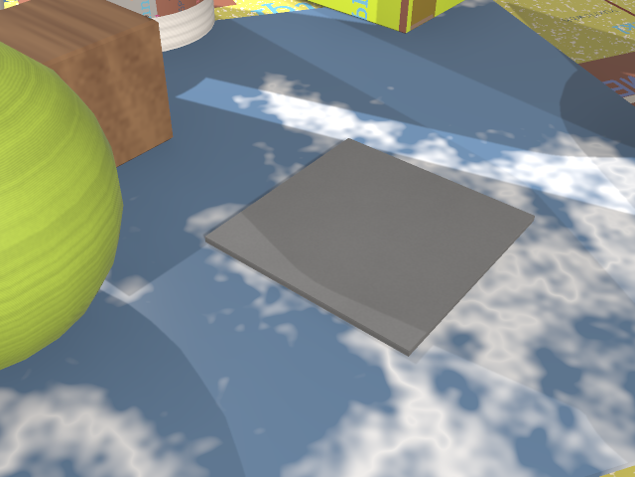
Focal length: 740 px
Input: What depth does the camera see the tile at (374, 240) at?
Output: 21.1 centimeters
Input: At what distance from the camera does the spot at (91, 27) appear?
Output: 22.3 centimeters
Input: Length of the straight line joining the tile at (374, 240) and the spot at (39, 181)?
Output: 9.9 centimeters
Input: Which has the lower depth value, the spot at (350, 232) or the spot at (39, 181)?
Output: The spot at (39, 181)
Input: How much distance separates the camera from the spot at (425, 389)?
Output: 17.3 centimeters
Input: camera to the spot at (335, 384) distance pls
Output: 17.3 centimeters
